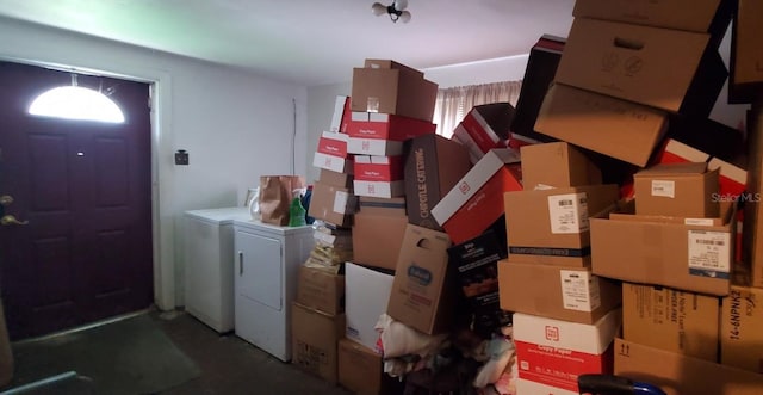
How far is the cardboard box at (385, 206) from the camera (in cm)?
224.4
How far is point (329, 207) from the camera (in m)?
2.441
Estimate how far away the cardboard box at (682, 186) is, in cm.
110.8
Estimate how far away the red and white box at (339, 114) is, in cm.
246.9
